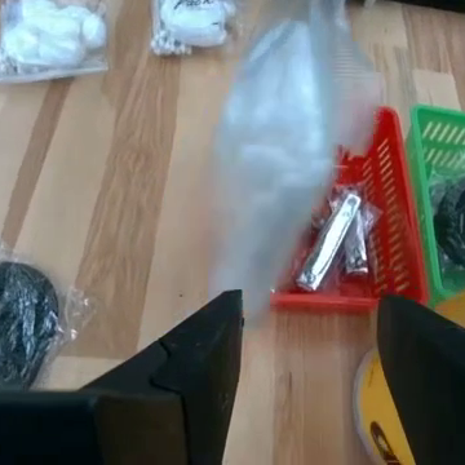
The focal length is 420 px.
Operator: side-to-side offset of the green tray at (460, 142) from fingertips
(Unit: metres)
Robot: right 0.142
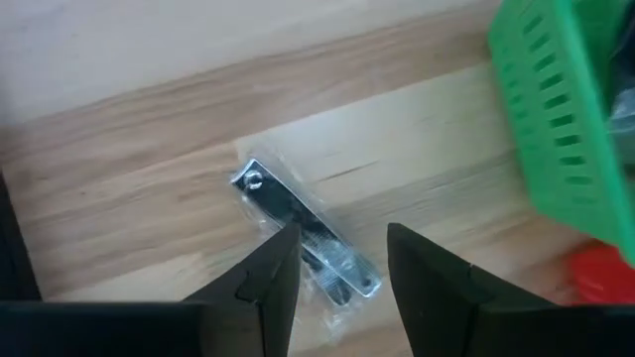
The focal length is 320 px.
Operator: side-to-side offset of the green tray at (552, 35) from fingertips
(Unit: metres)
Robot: right 0.067
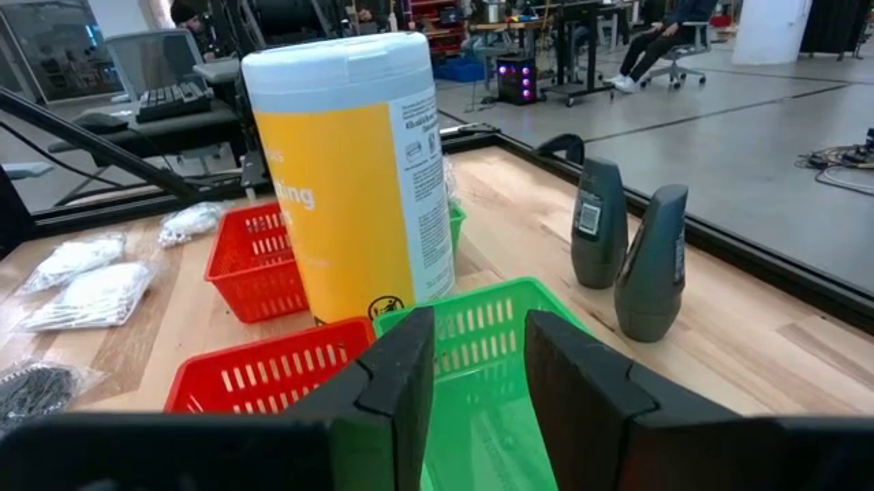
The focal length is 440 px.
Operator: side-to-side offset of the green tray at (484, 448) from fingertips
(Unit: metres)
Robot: right 0.015
